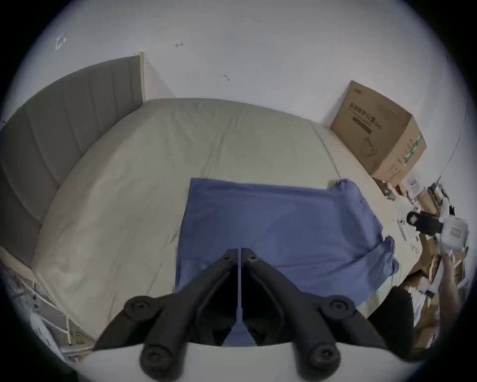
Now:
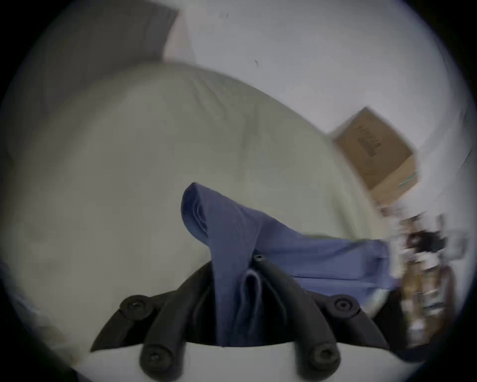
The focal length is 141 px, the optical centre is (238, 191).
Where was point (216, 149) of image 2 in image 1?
[178, 187]
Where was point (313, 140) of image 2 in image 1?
[297, 136]
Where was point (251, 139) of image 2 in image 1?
[214, 164]
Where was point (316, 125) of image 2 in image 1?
[305, 116]
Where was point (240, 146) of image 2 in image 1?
[201, 177]
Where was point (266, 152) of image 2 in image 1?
[229, 174]
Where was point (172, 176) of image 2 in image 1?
[145, 220]
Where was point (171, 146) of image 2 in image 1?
[144, 195]
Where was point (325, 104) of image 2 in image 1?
[307, 92]
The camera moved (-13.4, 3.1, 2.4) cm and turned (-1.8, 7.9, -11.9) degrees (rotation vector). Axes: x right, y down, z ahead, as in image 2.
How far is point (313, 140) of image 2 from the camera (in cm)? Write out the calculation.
Same point in image 1: (297, 136)
Lens distortion: too large to triangulate
Estimated depth ≈ 65.7 cm
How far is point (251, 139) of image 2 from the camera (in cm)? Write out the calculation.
Same point in image 1: (214, 164)
Lens distortion: small
With the camera's turn undone = (214, 164) rotated by (1.8, -7.9, 11.9) degrees = (200, 152)
Parallax in x = 200 - 251 = -51 px
Pixels from centre = 200 - 238 = -38 px
Depth = (focal length * move right - pixels from centre * move ahead) / parallax = (141 * (-13.4) - (-38) * 2.4) / (-51) = (-1889.4 - (-91.2)) / (-51) = -1798.2 / (-51) = 35.3 cm
